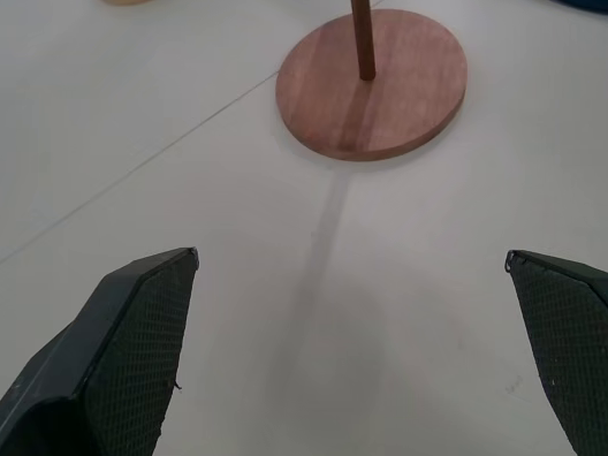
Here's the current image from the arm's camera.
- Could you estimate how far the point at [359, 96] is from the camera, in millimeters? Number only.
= 319
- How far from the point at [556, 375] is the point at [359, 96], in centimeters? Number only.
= 26.6
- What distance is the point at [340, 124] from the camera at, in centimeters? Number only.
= 31.2
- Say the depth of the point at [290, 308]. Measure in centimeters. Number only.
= 25.8
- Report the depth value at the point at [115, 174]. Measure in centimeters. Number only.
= 34.8
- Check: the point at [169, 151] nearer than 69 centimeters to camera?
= yes
